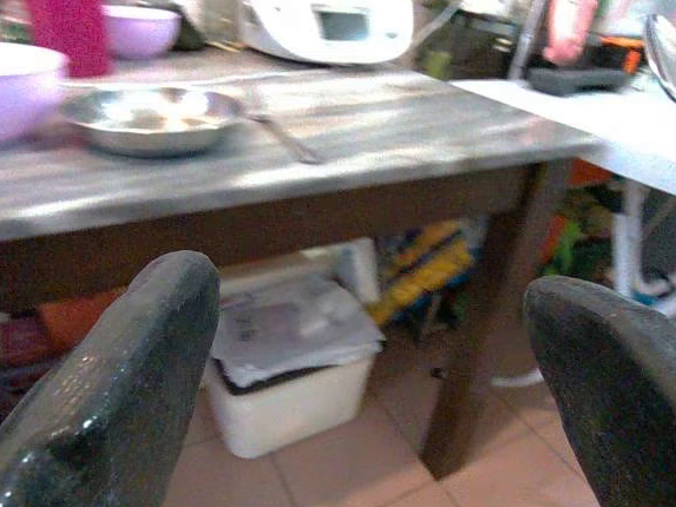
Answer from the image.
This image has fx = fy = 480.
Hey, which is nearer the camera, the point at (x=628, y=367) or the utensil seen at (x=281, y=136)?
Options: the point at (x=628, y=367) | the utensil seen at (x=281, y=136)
the point at (x=628, y=367)
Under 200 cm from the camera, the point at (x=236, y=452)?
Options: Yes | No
Yes
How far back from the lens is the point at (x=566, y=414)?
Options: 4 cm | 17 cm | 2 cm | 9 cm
9 cm
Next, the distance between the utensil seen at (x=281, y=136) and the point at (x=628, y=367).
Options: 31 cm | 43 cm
43 cm
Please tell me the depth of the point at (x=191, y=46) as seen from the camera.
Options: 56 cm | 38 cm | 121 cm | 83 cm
83 cm
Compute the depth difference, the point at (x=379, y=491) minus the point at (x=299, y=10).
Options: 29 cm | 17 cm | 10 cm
17 cm
